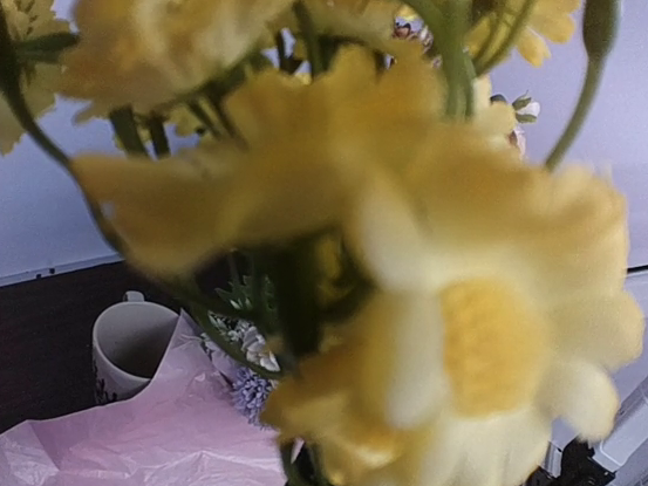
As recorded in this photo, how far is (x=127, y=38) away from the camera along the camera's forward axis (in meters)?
0.048

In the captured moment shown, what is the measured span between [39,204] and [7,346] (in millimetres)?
194

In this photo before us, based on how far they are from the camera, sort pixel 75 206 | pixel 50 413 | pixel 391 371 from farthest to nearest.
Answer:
1. pixel 75 206
2. pixel 50 413
3. pixel 391 371

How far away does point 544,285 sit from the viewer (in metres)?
0.052

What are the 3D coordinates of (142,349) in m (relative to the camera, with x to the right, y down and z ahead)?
(-0.175, 0.101, 0.342)

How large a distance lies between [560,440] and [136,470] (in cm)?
72.8

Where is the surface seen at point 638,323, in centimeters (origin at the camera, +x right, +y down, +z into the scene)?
(5.1, 1.3, 4.9)

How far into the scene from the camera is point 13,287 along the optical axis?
0.417 meters

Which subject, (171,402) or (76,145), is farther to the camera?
(76,145)

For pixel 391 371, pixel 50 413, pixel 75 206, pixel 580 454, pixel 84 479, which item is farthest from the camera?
pixel 75 206

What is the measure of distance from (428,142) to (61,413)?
436 mm

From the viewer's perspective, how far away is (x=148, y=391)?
0.271 metres

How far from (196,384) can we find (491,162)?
29.9 centimetres

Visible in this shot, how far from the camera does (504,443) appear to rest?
5.1 centimetres

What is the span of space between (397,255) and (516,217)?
0.018 m

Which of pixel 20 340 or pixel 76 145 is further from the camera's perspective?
pixel 76 145

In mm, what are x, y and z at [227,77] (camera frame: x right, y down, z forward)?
(-15, -25, 56)

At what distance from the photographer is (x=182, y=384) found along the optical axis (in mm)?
284

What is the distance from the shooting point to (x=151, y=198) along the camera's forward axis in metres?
0.060

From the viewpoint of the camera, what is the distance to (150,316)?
0.336 m

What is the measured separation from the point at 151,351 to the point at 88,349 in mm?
135

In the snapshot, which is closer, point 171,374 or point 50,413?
point 171,374

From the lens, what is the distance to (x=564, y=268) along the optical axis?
0.166ft
